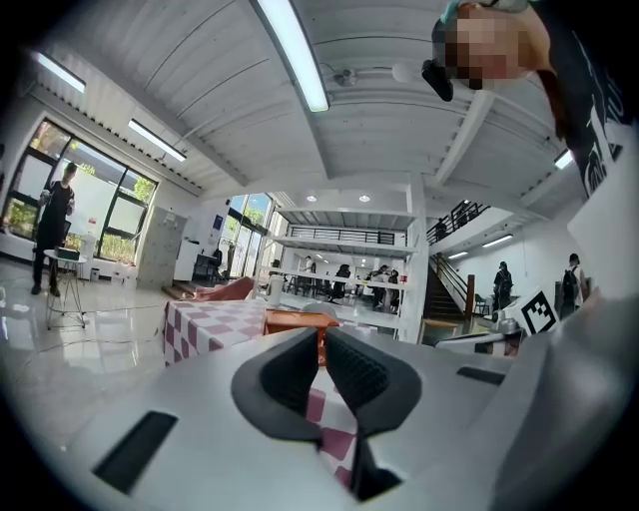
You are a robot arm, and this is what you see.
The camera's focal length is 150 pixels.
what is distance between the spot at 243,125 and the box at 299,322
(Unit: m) 2.58 m.
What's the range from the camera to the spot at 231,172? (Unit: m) 2.57 m.
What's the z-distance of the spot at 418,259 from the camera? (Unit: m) 1.77 m.
